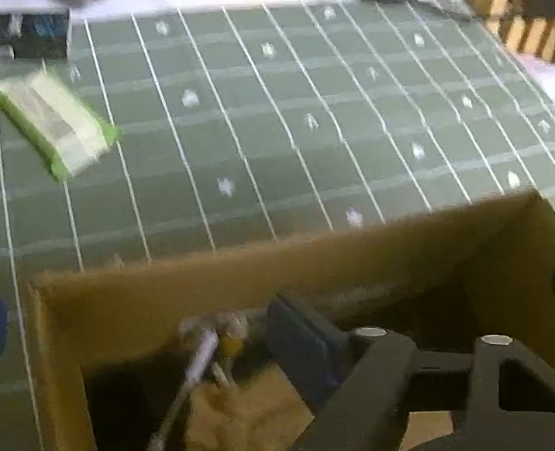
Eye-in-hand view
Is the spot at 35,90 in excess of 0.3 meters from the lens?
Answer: Yes.
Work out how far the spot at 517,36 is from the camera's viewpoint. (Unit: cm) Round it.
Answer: Around 79 centimeters.
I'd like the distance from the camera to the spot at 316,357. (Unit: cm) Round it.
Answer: Around 12 centimeters.
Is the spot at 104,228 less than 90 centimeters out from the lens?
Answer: Yes.
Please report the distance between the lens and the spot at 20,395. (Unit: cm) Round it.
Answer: Around 33 centimeters.
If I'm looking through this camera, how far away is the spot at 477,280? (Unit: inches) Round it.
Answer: Around 13 inches.
